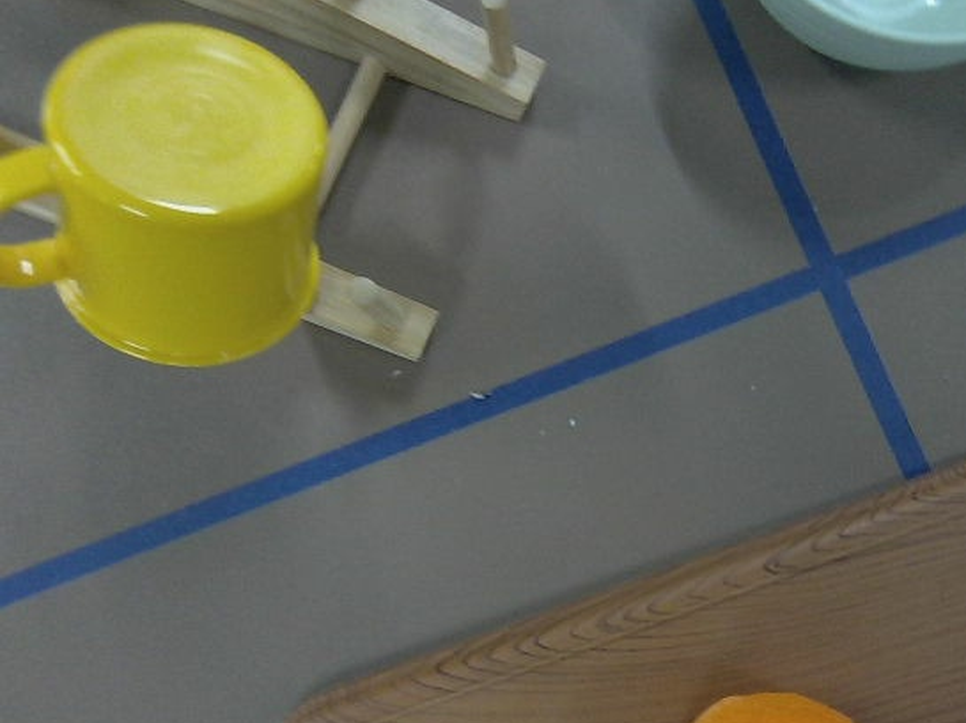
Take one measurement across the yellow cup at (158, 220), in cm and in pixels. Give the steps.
True span ≈ 9.3 cm
Opposite edges: (151, 361), (170, 23)
Span in the image = √((170 − 151)² + (361 − 23)²) = 339 px
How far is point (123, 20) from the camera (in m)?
0.321
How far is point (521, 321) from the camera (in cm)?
30.4
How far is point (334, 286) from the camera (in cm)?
28.0
